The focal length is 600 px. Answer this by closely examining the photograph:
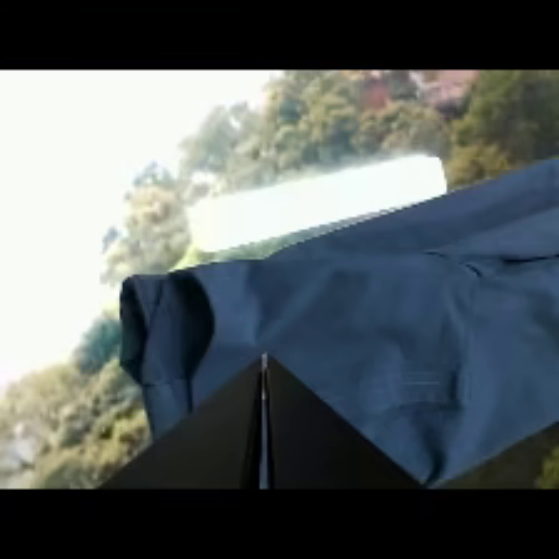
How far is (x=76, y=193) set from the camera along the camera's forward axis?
1.205 feet

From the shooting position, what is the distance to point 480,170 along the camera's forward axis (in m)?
0.43

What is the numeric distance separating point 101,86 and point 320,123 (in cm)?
14.4

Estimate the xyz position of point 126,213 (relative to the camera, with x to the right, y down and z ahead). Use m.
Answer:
(-0.083, -0.047, 0.373)

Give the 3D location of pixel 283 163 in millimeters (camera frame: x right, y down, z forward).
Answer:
(15, -83, 397)

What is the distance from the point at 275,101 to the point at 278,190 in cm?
6.1

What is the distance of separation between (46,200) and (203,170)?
98mm

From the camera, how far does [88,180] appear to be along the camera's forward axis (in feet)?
1.21

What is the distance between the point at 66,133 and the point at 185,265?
109 mm

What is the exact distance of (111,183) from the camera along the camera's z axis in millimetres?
372

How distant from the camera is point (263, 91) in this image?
397mm

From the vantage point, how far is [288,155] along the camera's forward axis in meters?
0.40

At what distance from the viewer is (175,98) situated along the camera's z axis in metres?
0.38

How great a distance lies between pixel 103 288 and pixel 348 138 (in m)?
0.19

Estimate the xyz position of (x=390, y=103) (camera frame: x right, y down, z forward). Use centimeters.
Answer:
(9.1, -12.9, 41.7)

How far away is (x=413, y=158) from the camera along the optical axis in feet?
1.37

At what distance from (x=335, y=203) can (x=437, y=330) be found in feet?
0.36

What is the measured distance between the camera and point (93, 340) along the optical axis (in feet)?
1.19
